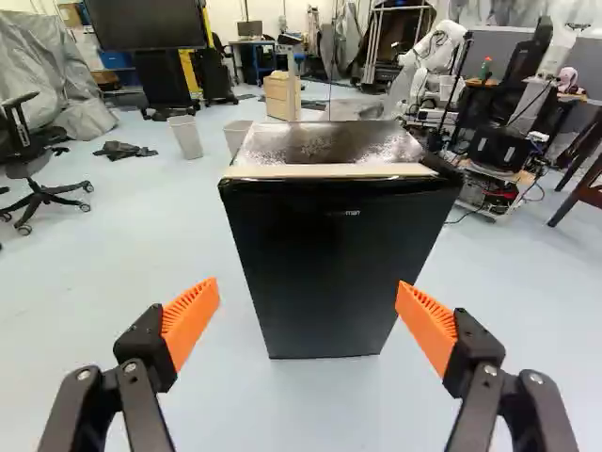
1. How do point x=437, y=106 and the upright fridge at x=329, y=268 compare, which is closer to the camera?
The upright fridge at x=329, y=268
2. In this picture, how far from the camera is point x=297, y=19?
20.3 feet
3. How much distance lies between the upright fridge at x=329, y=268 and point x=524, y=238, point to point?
5.6 feet
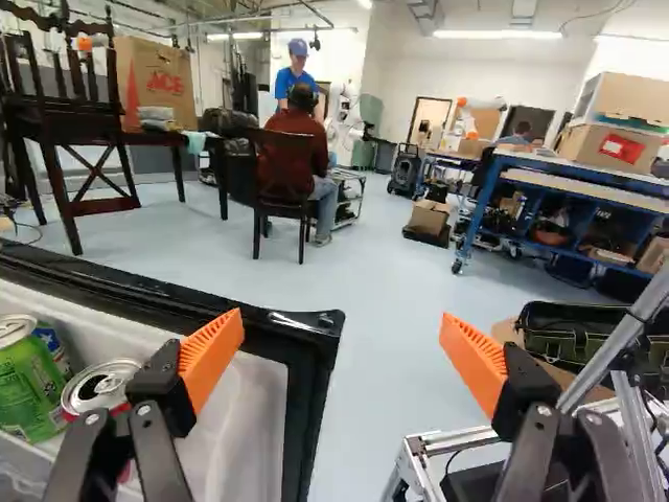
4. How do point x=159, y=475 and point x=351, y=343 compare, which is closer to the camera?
Point x=159, y=475
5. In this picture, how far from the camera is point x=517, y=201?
11.0 feet
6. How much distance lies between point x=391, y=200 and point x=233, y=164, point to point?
8.7 feet
